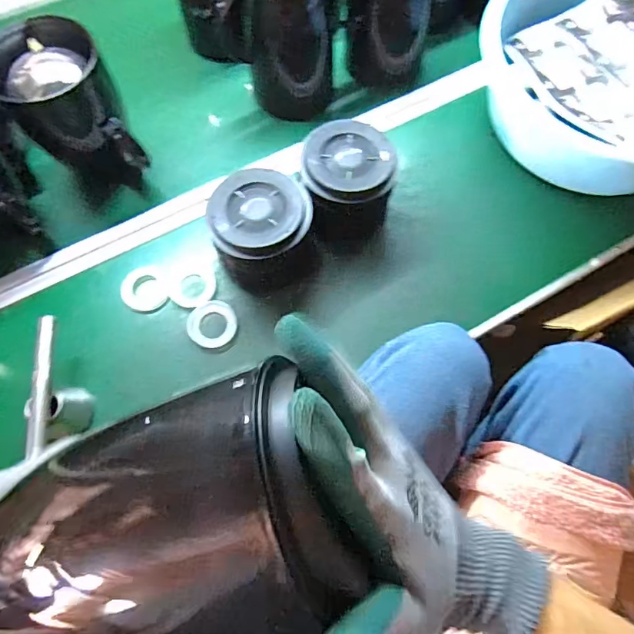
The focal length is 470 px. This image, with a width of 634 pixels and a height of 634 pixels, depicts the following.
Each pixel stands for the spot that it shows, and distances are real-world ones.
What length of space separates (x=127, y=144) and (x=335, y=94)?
1.100 ft

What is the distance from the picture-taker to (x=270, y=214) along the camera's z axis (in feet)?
1.790

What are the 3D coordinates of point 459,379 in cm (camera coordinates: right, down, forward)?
(13.1, 5.6, 43.2)

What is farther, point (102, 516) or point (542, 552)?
point (542, 552)

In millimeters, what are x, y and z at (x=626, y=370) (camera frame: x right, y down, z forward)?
(293, 50, 444)

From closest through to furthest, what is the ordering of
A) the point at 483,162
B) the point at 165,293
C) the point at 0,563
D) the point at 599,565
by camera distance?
1. the point at 0,563
2. the point at 599,565
3. the point at 165,293
4. the point at 483,162

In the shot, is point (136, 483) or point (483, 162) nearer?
point (136, 483)

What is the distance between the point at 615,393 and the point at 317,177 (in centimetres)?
38.3

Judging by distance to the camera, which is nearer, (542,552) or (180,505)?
(180,505)

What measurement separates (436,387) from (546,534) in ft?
0.481

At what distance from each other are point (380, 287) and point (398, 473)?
0.407m

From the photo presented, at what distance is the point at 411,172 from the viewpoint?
686 mm

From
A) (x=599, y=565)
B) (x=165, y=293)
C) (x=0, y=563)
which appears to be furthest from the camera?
(x=165, y=293)

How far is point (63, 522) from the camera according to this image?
0.269m

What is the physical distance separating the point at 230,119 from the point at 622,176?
0.547 m

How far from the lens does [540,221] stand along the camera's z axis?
696 mm

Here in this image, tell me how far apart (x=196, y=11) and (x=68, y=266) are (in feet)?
1.313

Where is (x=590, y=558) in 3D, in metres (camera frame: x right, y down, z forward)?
(0.224, 0.196, 0.392)

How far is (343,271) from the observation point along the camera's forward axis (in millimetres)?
639

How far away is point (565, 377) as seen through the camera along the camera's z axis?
440mm

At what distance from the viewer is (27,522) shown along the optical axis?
0.842ft

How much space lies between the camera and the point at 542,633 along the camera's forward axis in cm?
25.9

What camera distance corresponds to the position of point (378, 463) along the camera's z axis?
0.802ft
